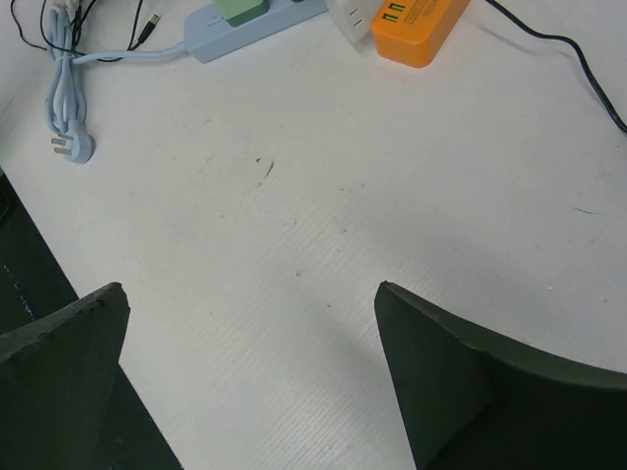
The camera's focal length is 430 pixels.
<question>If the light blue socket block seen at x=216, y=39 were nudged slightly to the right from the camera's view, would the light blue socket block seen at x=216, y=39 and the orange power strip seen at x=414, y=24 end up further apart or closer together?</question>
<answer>closer together</answer>
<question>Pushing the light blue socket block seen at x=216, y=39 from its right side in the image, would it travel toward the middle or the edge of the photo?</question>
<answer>the edge</answer>
